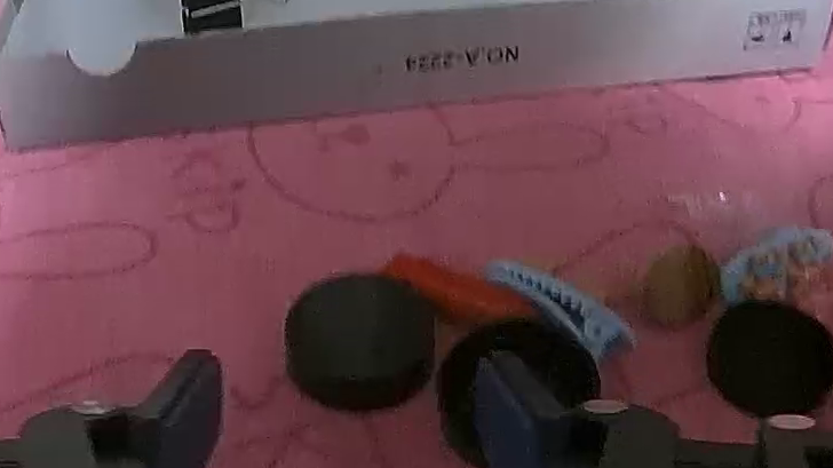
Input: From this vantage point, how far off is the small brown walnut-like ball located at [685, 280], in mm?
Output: Looks like 191 millimetres.
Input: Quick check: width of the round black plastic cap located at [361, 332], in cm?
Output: Probably around 3 centimetres.
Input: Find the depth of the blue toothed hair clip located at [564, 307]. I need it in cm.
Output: It's roughly 19 centimetres from the lens.
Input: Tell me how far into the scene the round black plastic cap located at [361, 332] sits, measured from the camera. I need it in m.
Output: Roughly 0.19 metres.
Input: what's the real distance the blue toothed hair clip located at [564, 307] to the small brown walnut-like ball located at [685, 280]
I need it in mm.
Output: Somewhere around 31 millimetres.
